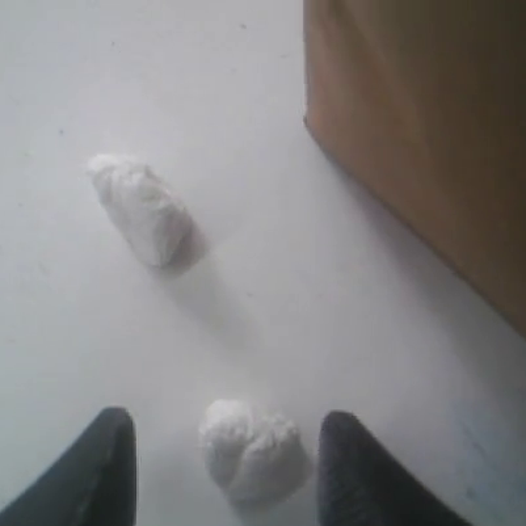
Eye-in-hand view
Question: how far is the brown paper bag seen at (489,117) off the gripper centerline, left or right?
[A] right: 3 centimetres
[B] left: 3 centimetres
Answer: A

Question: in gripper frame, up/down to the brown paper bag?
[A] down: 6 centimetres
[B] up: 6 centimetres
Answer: B

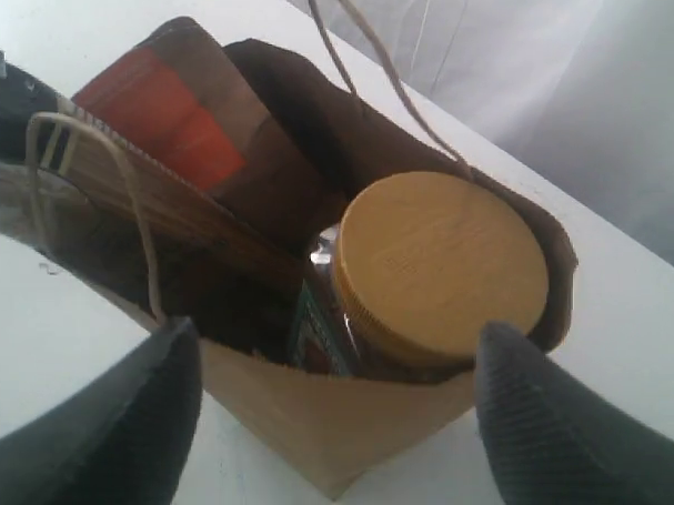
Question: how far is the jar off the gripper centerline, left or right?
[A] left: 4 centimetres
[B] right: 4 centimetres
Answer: B

